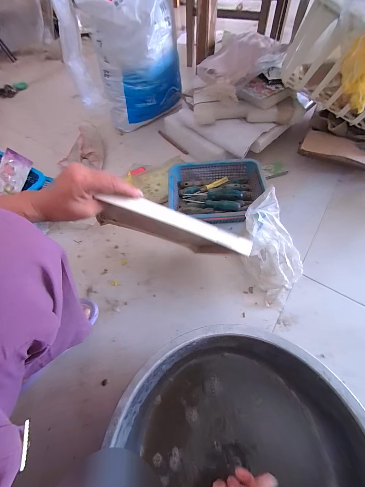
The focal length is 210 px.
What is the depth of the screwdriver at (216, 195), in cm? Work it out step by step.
Opposite edges: (192, 194), (245, 194)
Real size across the view ~ 15.9 cm
Size in the image = 245 - 192 = 53 px
Distance = focal length * real size / size in the image = 210 * 15.9 / 53 = 63.0 cm
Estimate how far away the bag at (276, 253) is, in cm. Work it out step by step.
Opposite edges: (249, 206), (284, 300)
Real size across the view ~ 24.1 cm
Size in the image = sqrt((284 - 249)**2 + (300 - 206)**2) = 100 px
Distance = focal length * real size / size in the image = 210 * 24.1 / 100 = 50.6 cm
